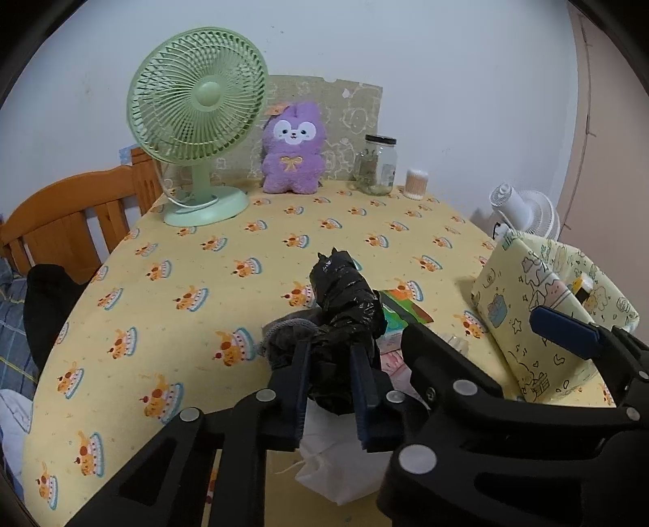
Relative to the camera, the green desk fan at <198, 121> sits at a depth of 24.6 cm.
The direct distance between the green desk fan at <198, 121> and the black plastic-wrapped roll at <344, 307> works out to 30.9 cm.
Weighing the purple plush toy at <293, 149> against the yellow cake-print tablecloth at <169, 260> for camera distance, the nearer is the yellow cake-print tablecloth.
Between the black plastic-wrapped roll at <344, 307> and the spot at <276, 99>, the greater distance from the camera belongs to the spot at <276, 99>.
The distance from the camera to the spot at <456, 273> is 31.1 cm.
